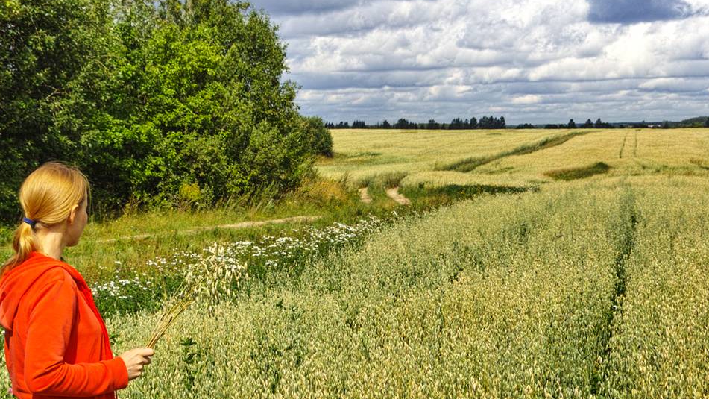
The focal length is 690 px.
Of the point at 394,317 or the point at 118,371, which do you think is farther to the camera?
the point at 394,317

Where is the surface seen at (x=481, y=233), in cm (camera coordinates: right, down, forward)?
(248, 68, 1320)

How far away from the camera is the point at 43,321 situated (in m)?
2.84

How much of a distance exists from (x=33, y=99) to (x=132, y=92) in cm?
747

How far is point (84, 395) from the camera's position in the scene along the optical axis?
2.93m

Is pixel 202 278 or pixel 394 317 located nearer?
pixel 202 278

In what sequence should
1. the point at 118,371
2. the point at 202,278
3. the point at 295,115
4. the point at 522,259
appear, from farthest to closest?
the point at 295,115
the point at 522,259
the point at 202,278
the point at 118,371

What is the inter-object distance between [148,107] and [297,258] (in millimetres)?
15297

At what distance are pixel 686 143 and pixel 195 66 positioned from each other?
47.1m

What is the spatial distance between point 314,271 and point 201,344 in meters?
4.62

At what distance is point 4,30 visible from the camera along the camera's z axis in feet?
60.5

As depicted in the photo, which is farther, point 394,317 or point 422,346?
point 394,317

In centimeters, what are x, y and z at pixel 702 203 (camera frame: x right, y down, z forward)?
(928, 11, 1780)

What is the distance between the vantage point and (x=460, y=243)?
1166 cm

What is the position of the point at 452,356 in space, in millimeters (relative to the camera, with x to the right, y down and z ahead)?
(710, 1130, 4856)

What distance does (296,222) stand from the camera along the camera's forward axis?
21609 mm

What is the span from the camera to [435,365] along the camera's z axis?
193 inches

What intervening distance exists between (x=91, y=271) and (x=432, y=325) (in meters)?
8.25

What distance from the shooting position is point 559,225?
13.5 meters

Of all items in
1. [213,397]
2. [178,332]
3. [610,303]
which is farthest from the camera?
[610,303]

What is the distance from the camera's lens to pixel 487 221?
14657 mm

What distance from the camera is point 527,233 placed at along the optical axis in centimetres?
1346

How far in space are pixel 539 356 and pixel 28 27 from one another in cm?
1787
